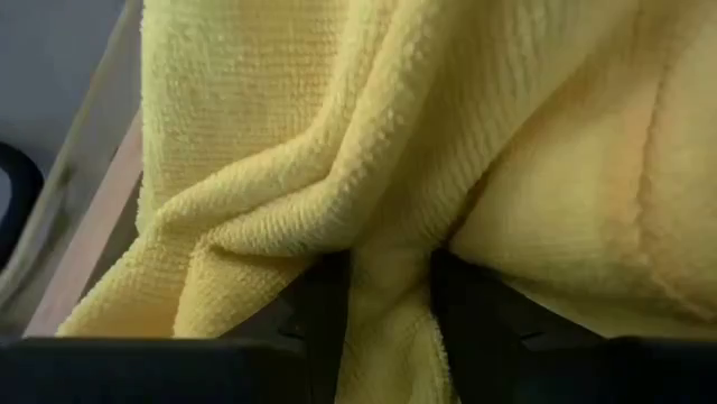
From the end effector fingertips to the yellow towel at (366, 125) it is 2.1 inches.
